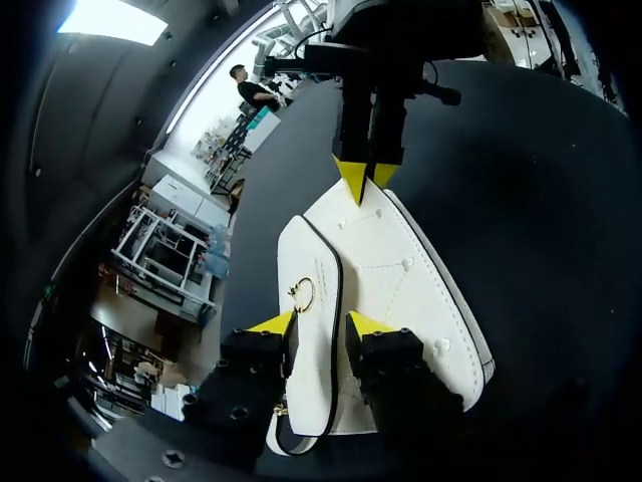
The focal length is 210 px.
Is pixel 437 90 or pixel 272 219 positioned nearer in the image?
pixel 437 90

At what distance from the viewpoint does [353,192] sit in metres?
0.158

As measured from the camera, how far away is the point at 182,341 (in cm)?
306.1

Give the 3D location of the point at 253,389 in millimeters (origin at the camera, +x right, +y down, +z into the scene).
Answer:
(-24, 54, 60)

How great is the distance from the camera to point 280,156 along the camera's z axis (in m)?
0.676

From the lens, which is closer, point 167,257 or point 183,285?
point 183,285

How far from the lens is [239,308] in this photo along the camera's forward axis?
1.178 ft

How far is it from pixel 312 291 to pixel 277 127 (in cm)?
132.3

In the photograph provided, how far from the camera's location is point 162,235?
10.873 feet

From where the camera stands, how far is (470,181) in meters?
0.147

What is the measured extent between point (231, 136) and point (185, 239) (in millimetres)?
2680

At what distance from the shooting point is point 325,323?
126 millimetres

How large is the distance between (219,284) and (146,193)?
2879 mm

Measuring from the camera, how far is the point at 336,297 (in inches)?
4.82

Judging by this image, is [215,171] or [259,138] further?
[215,171]

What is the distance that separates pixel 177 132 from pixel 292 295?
6279 mm

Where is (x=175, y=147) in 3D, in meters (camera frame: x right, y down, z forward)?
(-3.963, -2.498, 4.389)
